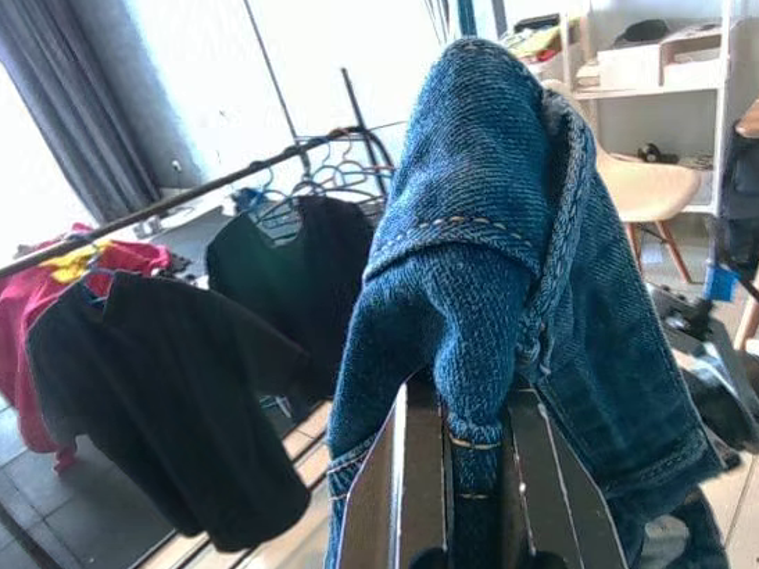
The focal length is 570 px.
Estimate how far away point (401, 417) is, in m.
0.080
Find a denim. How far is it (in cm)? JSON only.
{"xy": [500, 276], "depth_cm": 8.6}
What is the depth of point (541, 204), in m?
0.098
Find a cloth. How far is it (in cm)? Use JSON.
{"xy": [156, 371], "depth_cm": 86.8}
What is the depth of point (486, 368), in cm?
8.1
